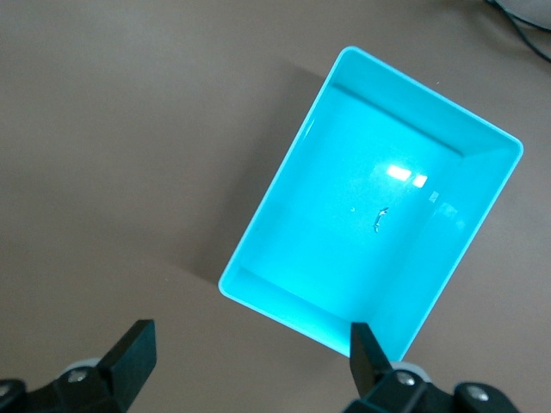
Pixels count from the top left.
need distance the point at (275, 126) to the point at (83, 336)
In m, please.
Straight line: 0.426 metres.

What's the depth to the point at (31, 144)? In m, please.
The depth is 0.471 metres.

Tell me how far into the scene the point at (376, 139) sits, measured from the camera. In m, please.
Estimated at 0.477 metres.

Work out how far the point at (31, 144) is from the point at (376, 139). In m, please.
I get 0.494 metres.

